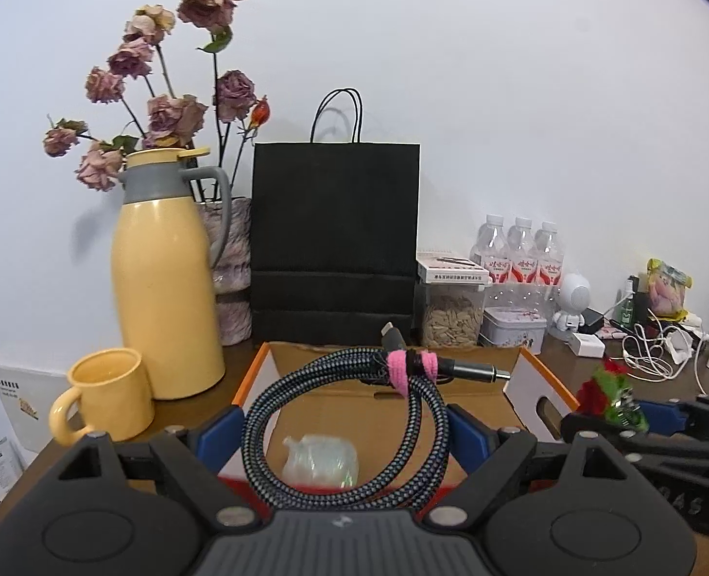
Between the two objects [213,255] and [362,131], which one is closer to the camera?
[213,255]

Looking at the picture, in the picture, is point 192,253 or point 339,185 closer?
point 192,253

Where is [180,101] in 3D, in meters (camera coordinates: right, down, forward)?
(-0.227, -0.256, 0.395)

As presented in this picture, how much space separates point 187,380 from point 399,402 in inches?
10.65

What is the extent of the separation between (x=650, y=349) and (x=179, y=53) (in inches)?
44.08

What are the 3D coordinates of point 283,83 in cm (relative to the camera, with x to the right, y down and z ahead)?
(-12.4, -37.6, 57.4)

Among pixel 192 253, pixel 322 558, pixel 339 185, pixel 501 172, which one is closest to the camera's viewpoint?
pixel 322 558

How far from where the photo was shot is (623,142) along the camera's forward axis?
1.996 ft

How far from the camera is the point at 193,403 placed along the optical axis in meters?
0.41

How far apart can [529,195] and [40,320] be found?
3.846 ft

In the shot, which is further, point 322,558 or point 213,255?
point 213,255

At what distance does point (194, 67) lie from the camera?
0.55 meters

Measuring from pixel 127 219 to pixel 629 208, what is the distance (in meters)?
0.96

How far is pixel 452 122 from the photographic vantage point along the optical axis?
60.4 cm

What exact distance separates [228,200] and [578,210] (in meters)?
0.67

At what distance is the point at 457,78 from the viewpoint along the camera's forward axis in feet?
1.90

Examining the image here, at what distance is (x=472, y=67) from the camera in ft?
1.88

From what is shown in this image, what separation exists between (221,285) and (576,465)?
54.0cm

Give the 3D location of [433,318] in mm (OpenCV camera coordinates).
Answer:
(126, 48, 569)

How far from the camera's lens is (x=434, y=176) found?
630 millimetres

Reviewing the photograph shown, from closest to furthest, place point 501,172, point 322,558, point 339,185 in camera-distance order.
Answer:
point 322,558 → point 339,185 → point 501,172

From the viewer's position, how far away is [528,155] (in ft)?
2.04

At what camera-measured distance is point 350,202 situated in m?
0.53
